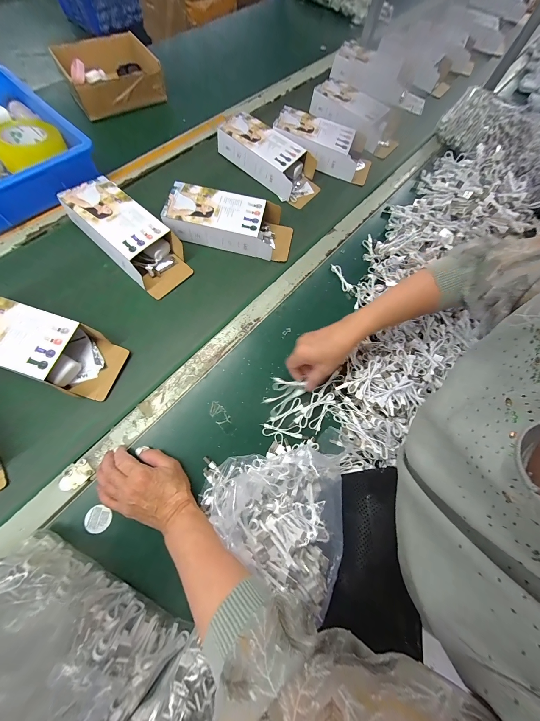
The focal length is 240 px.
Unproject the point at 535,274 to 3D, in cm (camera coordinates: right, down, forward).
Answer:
(24.9, -8.1, 22.3)

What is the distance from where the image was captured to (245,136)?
1.781 feet

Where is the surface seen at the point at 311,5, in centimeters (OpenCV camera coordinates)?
(14.9, -126.0, 85.0)

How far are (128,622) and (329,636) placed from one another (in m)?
0.242

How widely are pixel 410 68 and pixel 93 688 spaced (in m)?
1.359

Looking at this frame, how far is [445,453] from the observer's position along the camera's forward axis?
0.822 feet

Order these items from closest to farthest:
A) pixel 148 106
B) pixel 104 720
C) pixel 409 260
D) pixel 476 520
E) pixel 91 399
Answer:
pixel 476 520
pixel 104 720
pixel 91 399
pixel 409 260
pixel 148 106

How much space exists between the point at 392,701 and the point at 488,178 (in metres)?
0.724

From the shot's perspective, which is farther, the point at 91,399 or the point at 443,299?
the point at 91,399

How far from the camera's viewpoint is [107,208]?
1.463 feet

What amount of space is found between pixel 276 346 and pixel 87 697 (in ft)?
1.436

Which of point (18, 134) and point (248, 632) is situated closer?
point (248, 632)

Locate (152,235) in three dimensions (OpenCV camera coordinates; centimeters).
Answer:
(-21.7, -23.2, 44.4)

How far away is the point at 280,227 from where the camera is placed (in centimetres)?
53.2

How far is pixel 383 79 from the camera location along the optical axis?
0.706 m

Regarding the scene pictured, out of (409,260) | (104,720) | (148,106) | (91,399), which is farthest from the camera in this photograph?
(148,106)

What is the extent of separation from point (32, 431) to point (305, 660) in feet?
1.463

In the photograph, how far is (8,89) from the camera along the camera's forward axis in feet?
1.726

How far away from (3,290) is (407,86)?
3.825 feet

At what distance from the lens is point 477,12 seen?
2.828ft

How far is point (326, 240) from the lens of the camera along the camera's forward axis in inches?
20.89

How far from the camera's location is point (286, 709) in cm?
15.3

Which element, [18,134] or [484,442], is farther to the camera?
[18,134]
